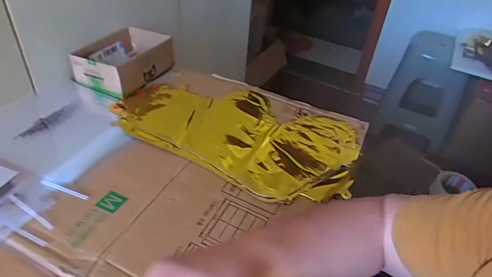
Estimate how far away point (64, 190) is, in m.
0.513
